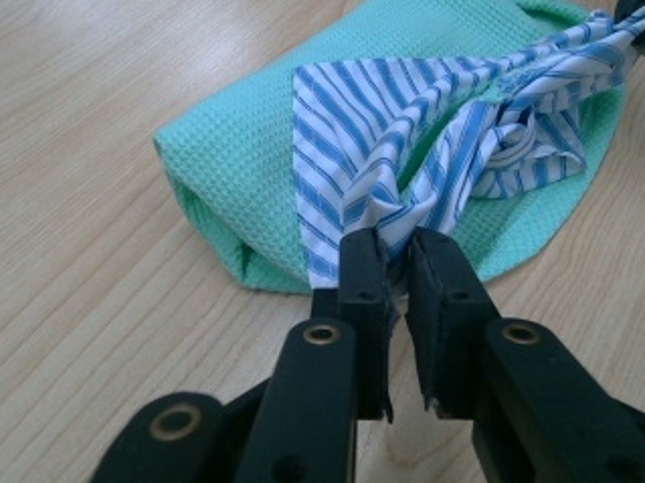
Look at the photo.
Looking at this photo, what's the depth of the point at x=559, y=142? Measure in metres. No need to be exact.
0.15 metres.
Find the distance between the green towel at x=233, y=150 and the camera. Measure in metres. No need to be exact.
0.14 metres.
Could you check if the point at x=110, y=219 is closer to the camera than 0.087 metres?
No.
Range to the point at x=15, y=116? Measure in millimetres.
206 millimetres.
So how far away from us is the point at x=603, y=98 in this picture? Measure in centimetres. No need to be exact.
16 centimetres.
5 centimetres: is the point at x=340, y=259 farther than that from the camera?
Yes.
